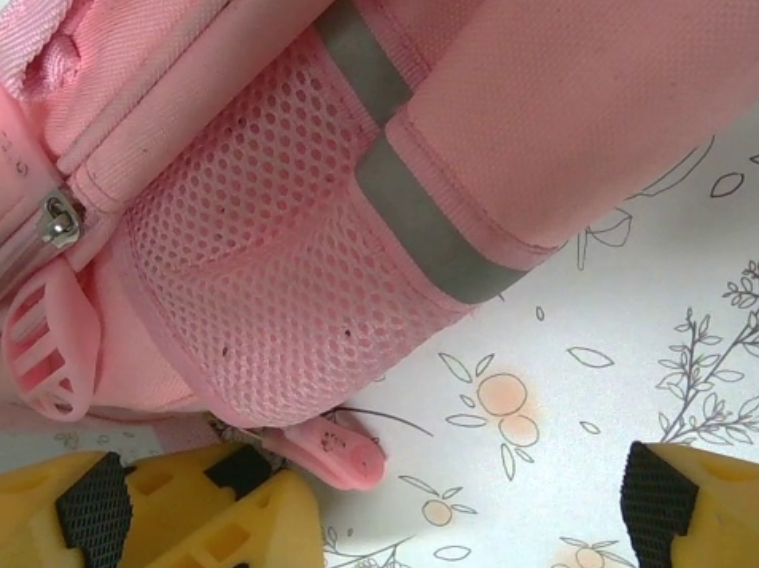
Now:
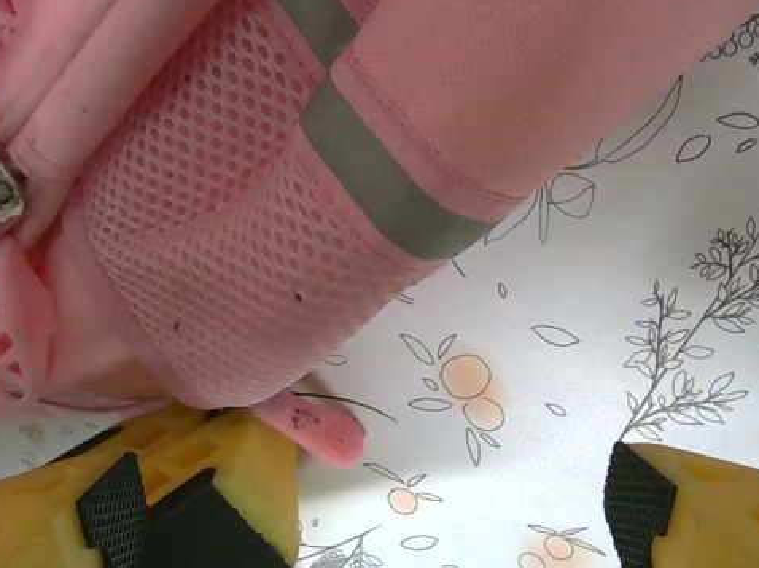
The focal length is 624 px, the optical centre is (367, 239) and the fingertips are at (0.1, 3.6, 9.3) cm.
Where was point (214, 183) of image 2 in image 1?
[262, 220]
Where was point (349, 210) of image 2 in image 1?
[400, 258]
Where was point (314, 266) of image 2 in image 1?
[364, 306]
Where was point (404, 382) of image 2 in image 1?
[442, 399]
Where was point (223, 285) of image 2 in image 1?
[273, 317]
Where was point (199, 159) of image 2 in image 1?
[250, 197]
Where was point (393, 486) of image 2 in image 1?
[428, 498]
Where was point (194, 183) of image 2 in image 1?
[244, 219]
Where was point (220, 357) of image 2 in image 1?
[266, 381]
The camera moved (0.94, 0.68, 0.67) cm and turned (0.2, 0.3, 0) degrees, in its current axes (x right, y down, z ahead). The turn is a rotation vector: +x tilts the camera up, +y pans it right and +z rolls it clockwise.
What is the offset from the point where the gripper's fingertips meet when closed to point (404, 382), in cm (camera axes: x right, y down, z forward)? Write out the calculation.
Match in image 1: (442, 399)
Lens distortion: small
With the camera's turn undone = (442, 399) rotated by (-0.2, -0.3, 0) degrees = (439, 401)
Shift in x = 439 − 404 = 35 px
Pixels from centre = 439 − 367 = 72 px
Depth = (focal length × move right − pixels from centre × move ahead) ÷ shift = (624 × 0.94 − 72 × 0.67) ÷ 35 = (586.56 − 48.24) ÷ 35 = 538.32 ÷ 35 = 15.4 cm
Right of the camera = (x − centre x) × depth ÷ focal length = (404 − 367) × 15.4 ÷ 624 = 0.9 cm
Down from the camera = (y − centre y) × depth ÷ focal length = (382 − 239) × 15.4 ÷ 624 = 3.5 cm
Offset = (right, down, depth) − fingertips = (0.9, 3.5, 15.4) − (0.1, 3.6, 9.3) = (0.8, -0.1, 6.1) cm
Between the fingers? no
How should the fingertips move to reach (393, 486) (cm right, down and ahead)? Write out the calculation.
Match in image 1: (428, 498)
Lens distortion: small
With the camera's turn undone = (428, 498) rotated by (-0.2, -0.3, 0) degrees = (425, 500)
Shift in x = 425 − 393 = 32 px
Pixels from centre = 425 − 367 = 58 px
Depth = (focal length × move right − pixels from centre × move ahead) ÷ shift = (624 × 0.94 − 58 × 0.67) ÷ 32 = (586.56 − 38.86) ÷ 32 = 547.7 ÷ 32 = 17.1 cm
Right of the camera = (x − centre x) × depth ÷ focal length = (393 − 367) × 17.1 ÷ 624 = 0.7 cm
Down from the camera = (y − centre y) × depth ÷ focal length = (486 − 239) × 17.1 ÷ 624 = 6.8 cm
Offset = (right, down, depth) − fingertips = (0.7, 6.8, 17.1) − (0.1, 3.6, 9.3) = (0.6, 3.2, 7.8) cm
Between the fingers? no
